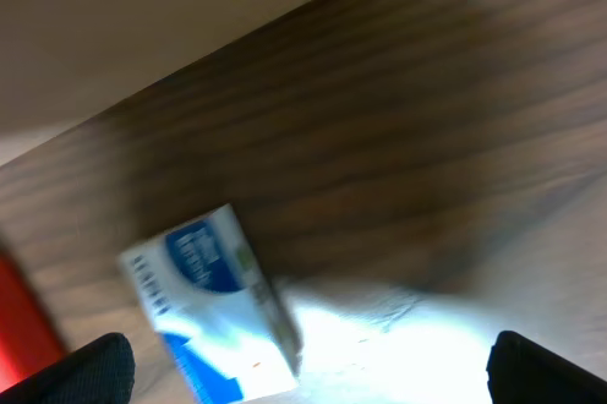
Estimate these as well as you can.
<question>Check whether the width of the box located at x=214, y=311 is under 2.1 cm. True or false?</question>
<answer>False.</answer>
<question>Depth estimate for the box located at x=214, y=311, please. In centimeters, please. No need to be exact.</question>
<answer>10</answer>
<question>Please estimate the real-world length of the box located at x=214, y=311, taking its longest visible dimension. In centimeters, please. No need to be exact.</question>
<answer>5</answer>
